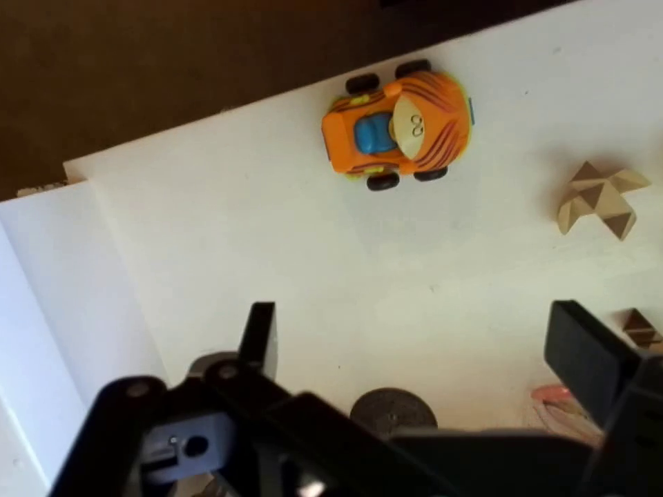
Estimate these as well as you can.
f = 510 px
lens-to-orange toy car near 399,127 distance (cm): 39.0
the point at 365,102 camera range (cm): 40.6
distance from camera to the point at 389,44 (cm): 111.6
